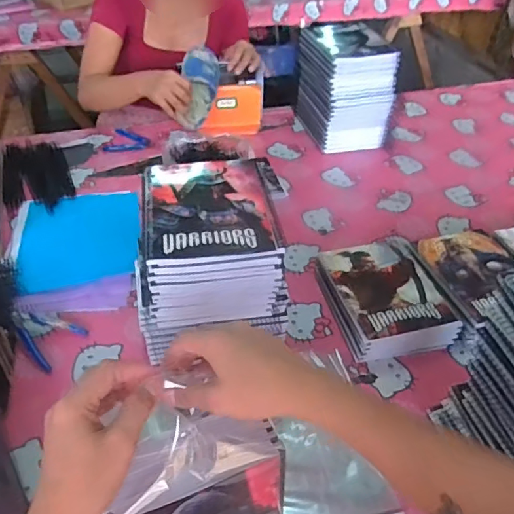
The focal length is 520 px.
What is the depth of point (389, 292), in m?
0.81
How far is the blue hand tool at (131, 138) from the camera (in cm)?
124.6
